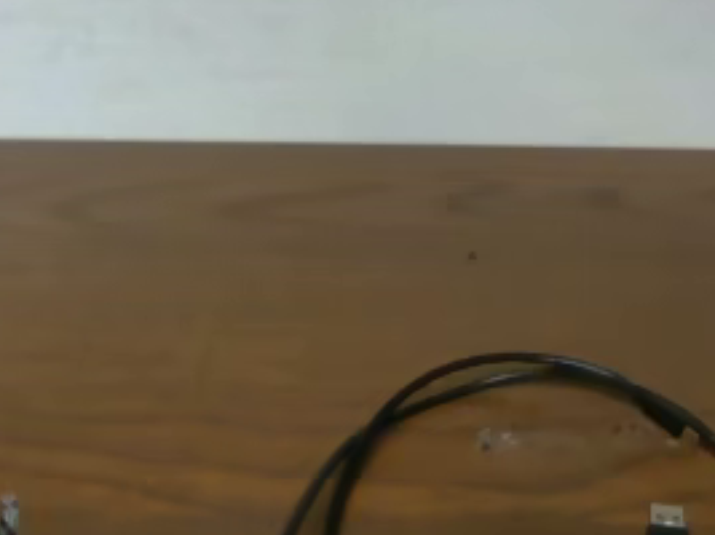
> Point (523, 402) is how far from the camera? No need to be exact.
37 cm
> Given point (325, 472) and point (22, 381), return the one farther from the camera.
point (22, 381)
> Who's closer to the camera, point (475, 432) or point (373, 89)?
point (475, 432)
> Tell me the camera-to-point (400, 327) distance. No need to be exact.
42 cm
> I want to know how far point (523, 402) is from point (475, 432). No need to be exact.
3 cm
